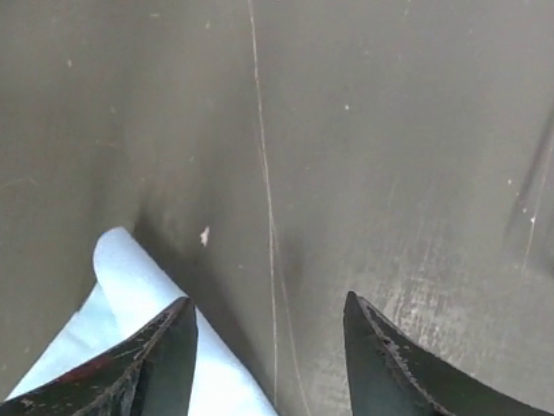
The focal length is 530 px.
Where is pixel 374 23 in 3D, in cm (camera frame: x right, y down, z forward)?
(3.6, -6.7, 19.3)

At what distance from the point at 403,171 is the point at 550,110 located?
0.197 ft

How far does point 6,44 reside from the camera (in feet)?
0.623

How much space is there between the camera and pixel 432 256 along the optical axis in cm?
19.5

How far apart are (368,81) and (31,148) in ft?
0.407

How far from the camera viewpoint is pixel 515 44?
19.4cm

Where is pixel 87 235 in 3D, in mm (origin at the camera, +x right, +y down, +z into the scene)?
(-69, 10, 192)

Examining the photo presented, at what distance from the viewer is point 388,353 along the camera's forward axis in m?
0.101

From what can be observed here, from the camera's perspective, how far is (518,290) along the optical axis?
19.6cm

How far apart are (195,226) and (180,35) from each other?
2.69 inches

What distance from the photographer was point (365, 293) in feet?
0.640

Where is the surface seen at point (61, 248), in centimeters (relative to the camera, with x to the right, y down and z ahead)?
(-7.9, 1.5, 19.2)

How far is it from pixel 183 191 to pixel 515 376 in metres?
0.145

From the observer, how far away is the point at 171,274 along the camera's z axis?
19.3 cm

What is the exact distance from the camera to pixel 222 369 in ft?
0.636

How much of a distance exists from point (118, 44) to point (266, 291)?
104 mm

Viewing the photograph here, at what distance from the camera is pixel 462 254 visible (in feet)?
0.641

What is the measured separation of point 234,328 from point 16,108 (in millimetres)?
112
